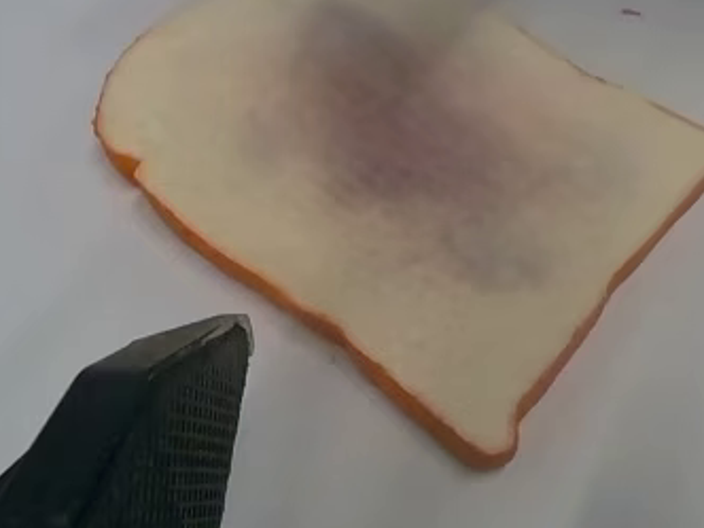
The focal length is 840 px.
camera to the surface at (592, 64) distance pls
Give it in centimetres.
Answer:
22.9 cm
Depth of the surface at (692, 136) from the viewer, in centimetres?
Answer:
20.2 cm
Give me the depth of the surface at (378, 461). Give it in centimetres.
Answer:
16.0 cm
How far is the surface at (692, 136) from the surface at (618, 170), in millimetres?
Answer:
25 mm
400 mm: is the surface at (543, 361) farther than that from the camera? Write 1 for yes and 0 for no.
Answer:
0
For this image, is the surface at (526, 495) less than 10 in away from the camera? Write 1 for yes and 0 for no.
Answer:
1
